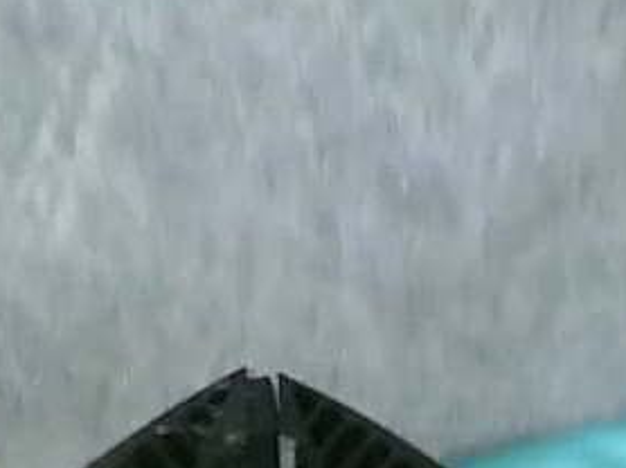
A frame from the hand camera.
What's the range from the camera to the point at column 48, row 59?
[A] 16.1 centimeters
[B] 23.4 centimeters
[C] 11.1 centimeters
B

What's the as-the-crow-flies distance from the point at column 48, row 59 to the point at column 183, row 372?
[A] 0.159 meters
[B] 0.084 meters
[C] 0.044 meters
B

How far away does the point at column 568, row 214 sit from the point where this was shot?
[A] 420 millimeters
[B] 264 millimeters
B

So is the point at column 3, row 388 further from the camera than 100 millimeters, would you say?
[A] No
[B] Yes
B

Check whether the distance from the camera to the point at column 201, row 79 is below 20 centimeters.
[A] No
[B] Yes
A

